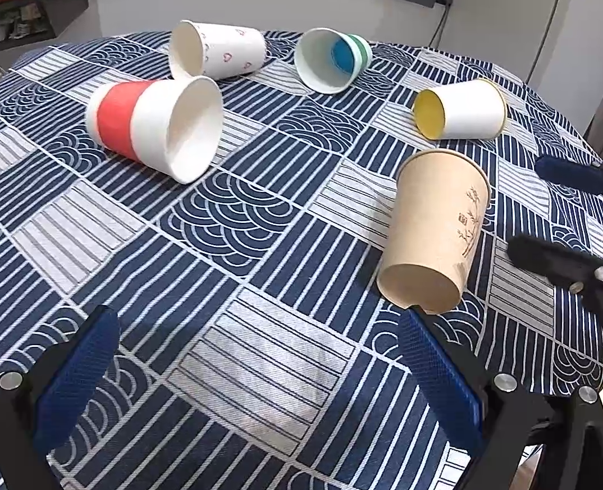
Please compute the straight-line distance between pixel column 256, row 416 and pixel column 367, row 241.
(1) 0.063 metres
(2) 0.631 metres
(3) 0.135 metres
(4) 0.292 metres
(3)
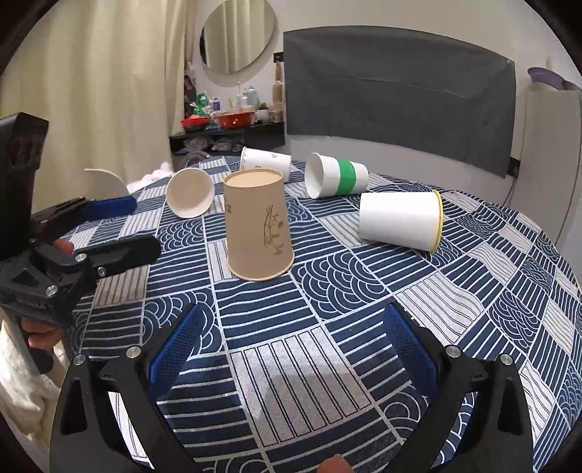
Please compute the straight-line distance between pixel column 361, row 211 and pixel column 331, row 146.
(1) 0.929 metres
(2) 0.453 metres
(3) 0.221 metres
(1)
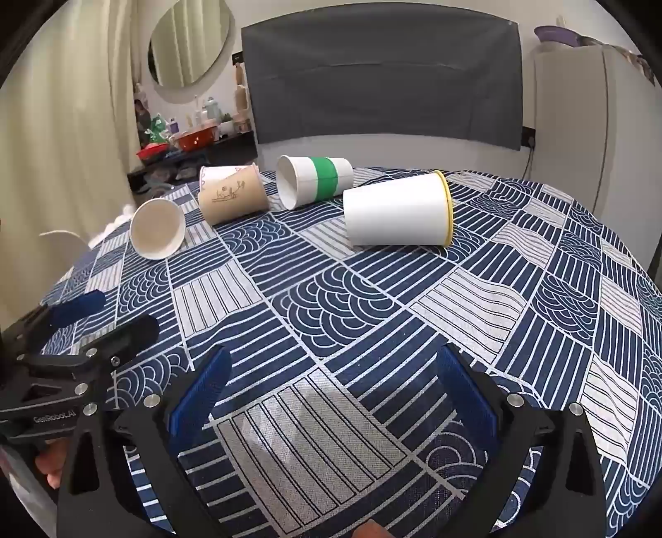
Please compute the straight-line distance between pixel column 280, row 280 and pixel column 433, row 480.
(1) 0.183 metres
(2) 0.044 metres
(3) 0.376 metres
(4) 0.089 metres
(1)
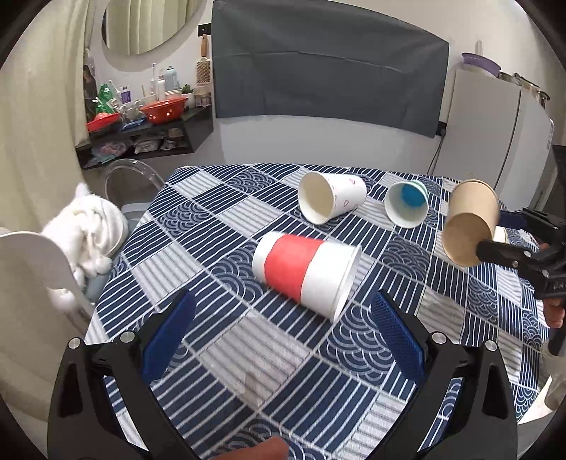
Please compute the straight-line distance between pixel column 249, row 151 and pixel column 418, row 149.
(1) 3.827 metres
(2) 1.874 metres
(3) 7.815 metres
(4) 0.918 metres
(4)
